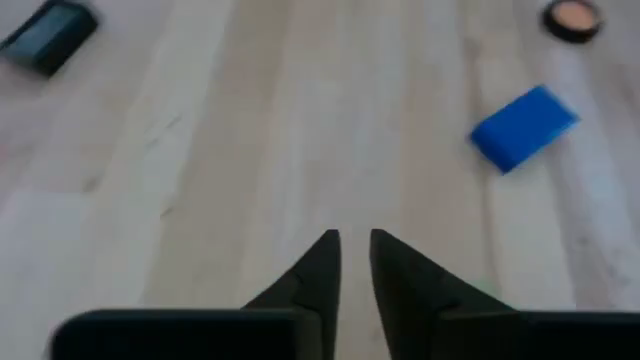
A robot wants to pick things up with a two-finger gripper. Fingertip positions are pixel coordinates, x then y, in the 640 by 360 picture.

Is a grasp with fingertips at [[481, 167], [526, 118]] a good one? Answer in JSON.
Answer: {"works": false, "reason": "finger_hits_object"}

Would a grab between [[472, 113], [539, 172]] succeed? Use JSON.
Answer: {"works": true}

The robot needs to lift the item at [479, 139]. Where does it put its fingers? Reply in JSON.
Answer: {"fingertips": [[488, 103], [552, 164]]}

